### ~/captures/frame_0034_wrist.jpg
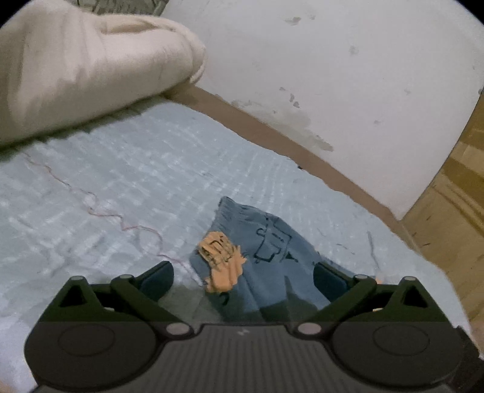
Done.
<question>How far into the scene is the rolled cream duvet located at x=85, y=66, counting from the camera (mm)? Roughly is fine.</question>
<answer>180mm</answer>
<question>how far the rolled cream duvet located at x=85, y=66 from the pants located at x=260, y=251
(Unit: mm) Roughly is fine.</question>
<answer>300mm</answer>
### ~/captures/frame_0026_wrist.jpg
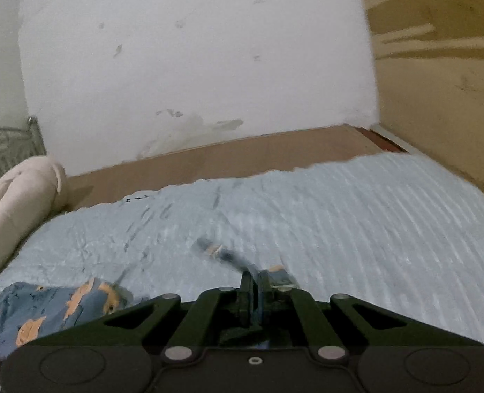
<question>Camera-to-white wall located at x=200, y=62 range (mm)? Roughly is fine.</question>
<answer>1262mm</answer>
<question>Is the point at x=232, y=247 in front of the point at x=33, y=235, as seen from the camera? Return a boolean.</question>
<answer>true</answer>
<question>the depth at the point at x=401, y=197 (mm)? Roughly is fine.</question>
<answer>395mm</answer>
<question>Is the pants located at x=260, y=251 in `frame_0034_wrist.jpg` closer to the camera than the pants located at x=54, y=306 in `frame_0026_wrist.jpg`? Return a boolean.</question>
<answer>true</answer>
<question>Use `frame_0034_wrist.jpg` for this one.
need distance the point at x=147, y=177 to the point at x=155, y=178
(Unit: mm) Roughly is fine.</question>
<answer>12mm</answer>
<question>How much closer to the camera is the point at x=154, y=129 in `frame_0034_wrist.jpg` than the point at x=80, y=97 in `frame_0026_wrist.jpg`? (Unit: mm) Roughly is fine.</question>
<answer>1059mm</answer>
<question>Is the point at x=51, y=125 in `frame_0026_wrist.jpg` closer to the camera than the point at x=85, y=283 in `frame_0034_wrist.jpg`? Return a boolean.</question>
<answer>false</answer>
